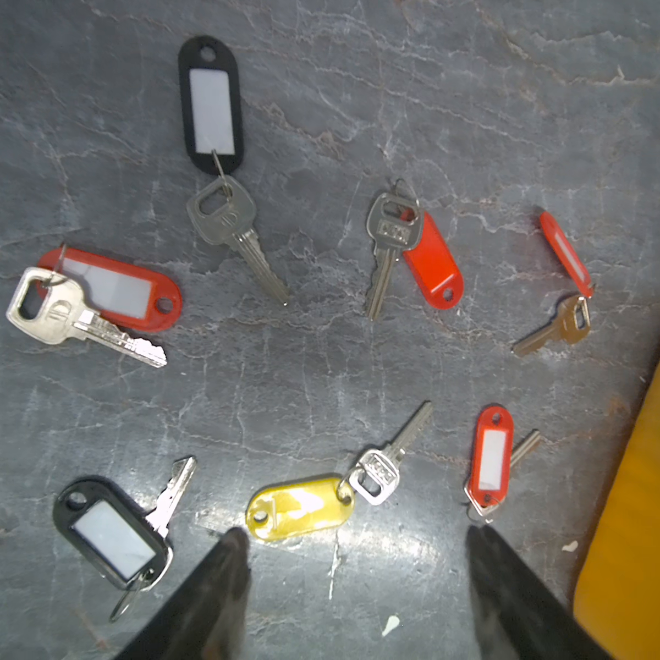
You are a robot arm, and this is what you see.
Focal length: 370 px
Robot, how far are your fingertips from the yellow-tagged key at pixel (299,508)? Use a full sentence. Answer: The separation between the fingertips and the yellow-tagged key at pixel (299,508) measures 8.0 centimeters.
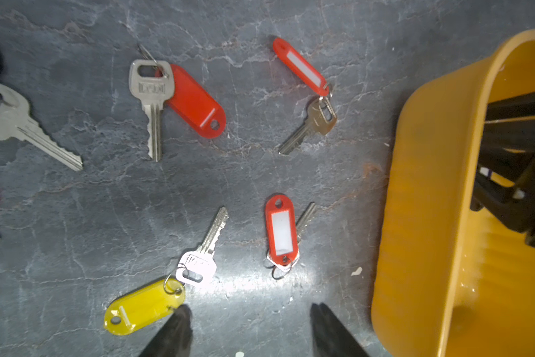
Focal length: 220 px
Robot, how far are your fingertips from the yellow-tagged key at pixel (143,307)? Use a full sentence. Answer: The separation between the fingertips and the yellow-tagged key at pixel (143,307) measures 8.5 centimeters.
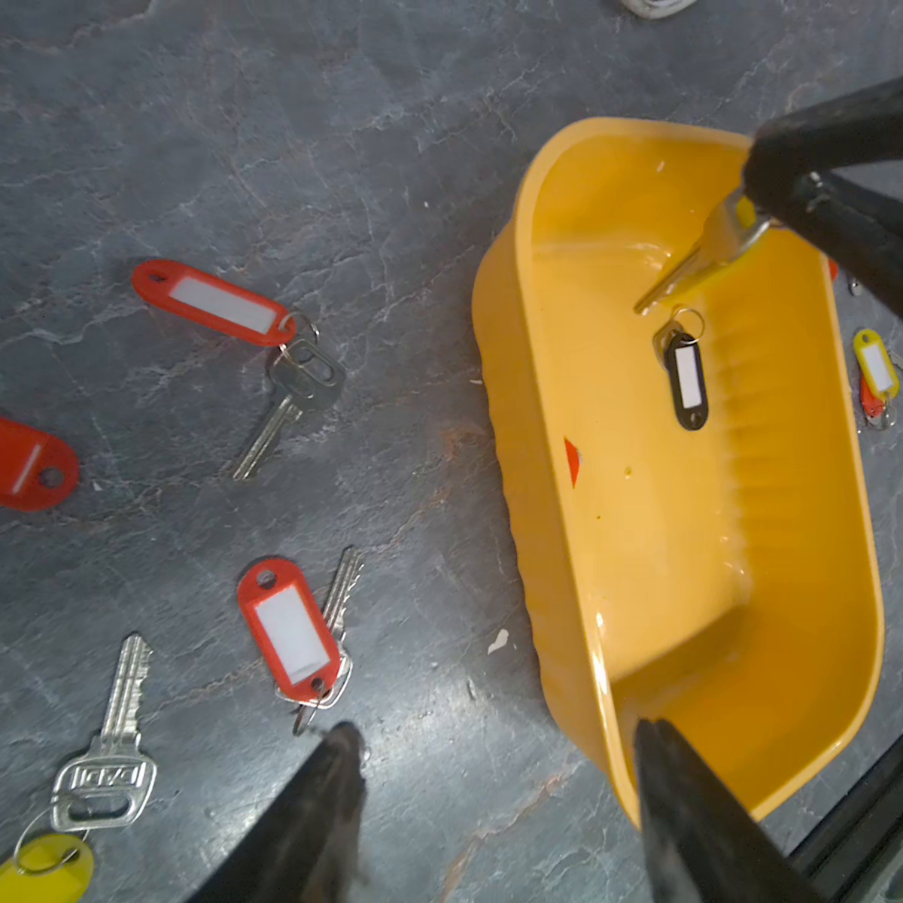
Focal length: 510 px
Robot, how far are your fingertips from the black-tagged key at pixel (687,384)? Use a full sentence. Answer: The separation between the fingertips and the black-tagged key at pixel (687,384) measures 21.7 centimeters.
